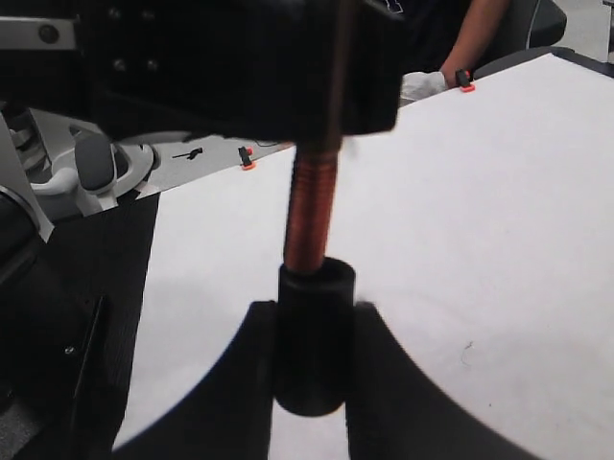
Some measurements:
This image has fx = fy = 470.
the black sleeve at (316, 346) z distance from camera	11.0 centimeters
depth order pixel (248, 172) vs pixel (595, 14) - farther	pixel (595, 14)
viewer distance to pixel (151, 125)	11.6 centimeters
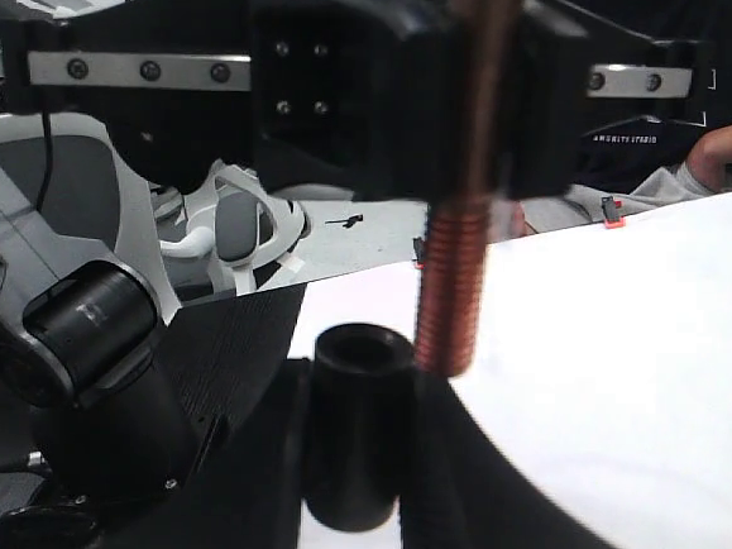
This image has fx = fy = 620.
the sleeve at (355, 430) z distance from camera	10.4 centimeters
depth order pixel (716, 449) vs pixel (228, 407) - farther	pixel (228, 407)
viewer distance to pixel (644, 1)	80.7 centimeters
